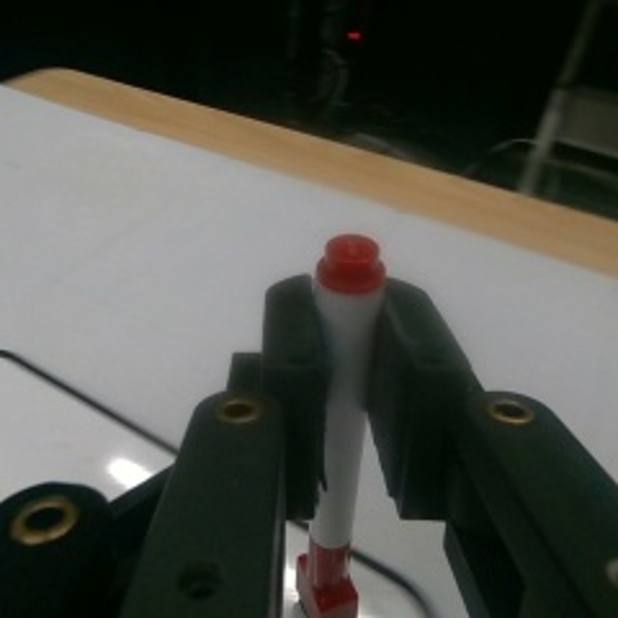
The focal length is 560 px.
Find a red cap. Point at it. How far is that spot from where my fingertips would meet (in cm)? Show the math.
Where the fingertips would meet: at (339, 341), depth ≈ 11.2 cm
Red cap: at (351, 274), depth ≈ 9.0 cm
Ahead = object depth - fingertip depth = 9.0 - 11.2 = -2.2 cm
Right of the fingertips ≈ 0.0 cm
Down from the fingertips ≈ -1.2 cm
Total distance = √(ahead² + right² + down²) = √((-2.2)² + 0.0² + (-1.2)²) = 2.5 cm
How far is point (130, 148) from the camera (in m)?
0.375
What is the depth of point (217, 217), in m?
0.316
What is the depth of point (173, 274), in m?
0.276
